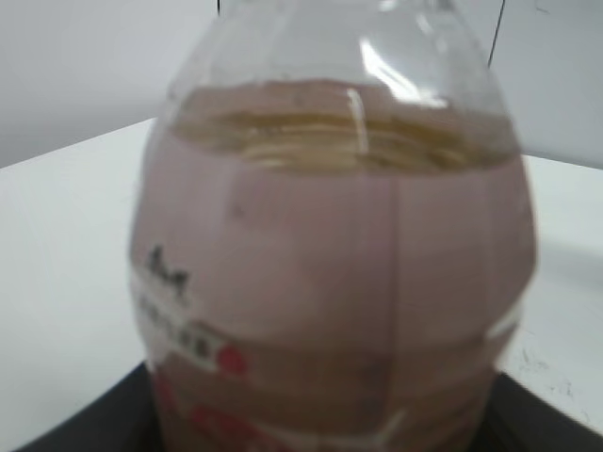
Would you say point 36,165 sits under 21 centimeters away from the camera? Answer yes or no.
no

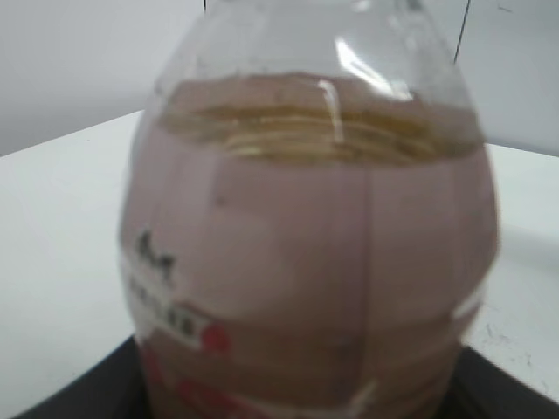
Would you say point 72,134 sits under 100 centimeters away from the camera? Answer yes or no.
yes

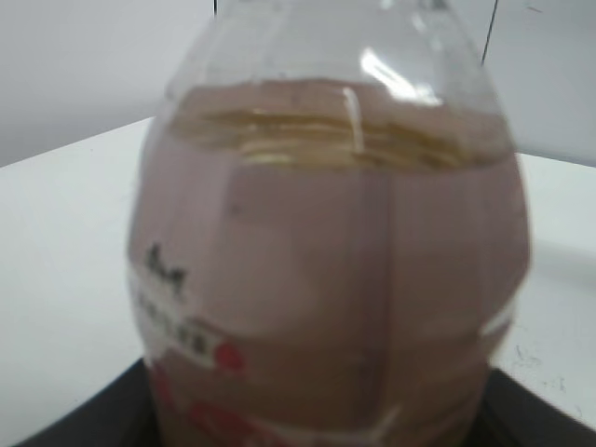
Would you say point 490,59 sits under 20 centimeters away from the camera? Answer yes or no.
no

